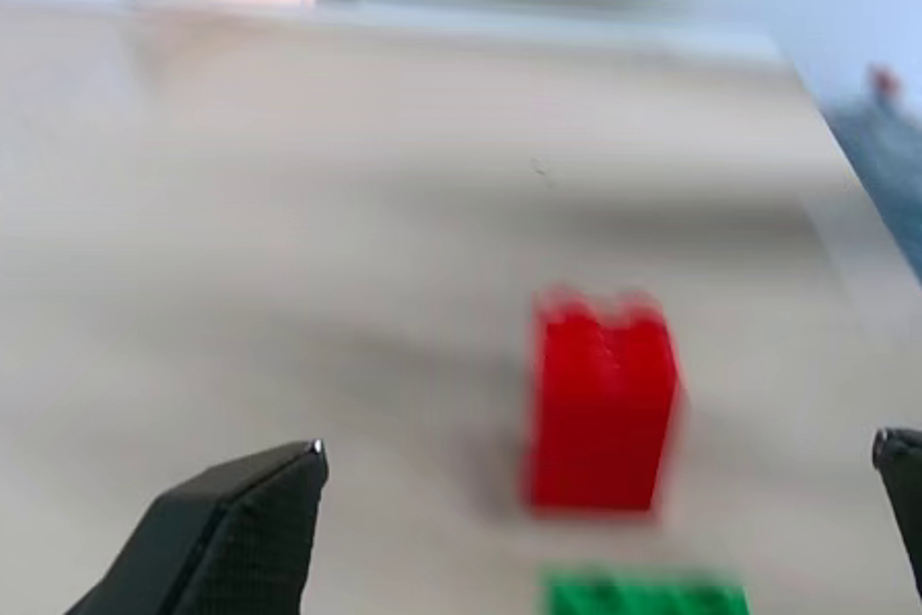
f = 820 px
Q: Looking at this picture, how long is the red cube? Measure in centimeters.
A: 4.5cm
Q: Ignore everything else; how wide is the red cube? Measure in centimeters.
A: 2.9cm
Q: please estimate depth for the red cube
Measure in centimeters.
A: 17.4cm
